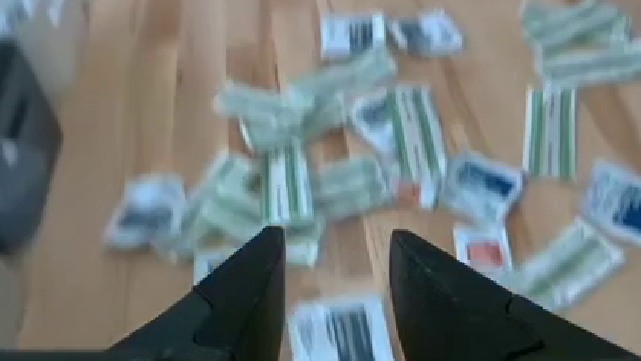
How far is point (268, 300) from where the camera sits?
0.249ft

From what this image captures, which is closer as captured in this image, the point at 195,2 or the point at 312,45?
the point at 312,45

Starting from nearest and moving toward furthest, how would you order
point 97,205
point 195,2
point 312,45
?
point 97,205
point 312,45
point 195,2

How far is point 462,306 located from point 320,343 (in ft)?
0.733

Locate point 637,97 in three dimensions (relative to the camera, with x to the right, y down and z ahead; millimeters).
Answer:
(236, -63, 375)

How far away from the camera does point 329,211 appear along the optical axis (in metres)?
0.330

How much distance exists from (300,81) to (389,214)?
0.462ft

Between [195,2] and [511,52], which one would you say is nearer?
[511,52]

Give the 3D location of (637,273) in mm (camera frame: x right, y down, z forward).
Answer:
(186, 54, 298)

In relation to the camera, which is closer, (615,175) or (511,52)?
(615,175)

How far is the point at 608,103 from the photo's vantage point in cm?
37.4

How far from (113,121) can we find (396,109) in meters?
0.225

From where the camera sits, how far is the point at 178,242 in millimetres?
322

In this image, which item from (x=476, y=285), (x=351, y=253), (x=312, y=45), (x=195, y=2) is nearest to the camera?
(x=476, y=285)

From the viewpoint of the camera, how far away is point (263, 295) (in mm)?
74

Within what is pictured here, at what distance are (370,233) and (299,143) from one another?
8.9cm

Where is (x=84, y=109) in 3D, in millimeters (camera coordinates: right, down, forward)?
(-197, -59, 402)

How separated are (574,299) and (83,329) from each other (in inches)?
11.46

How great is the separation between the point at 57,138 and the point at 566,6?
44.3 centimetres

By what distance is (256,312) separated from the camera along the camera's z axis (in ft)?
0.225

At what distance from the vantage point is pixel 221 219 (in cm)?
33.0

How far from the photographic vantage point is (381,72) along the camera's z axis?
0.403 meters

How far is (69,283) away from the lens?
0.313m
